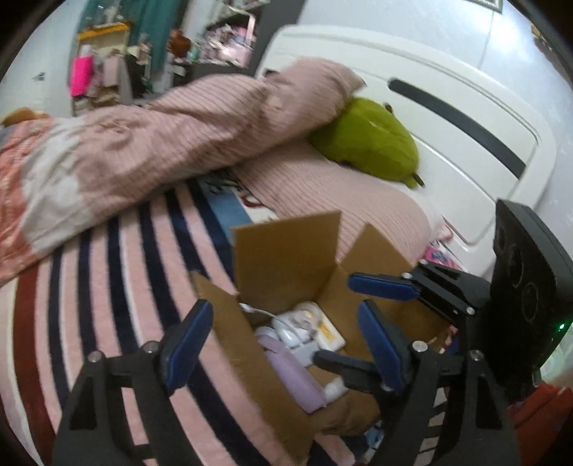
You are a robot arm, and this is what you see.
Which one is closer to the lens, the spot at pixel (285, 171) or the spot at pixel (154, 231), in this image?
the spot at pixel (154, 231)
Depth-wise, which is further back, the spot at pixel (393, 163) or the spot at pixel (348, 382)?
the spot at pixel (393, 163)
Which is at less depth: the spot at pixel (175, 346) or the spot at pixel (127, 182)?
the spot at pixel (175, 346)
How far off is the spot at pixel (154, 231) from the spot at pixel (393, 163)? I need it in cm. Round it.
58 cm
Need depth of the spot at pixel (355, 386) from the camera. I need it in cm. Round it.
10 cm
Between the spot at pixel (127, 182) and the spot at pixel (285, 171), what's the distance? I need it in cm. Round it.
34 cm
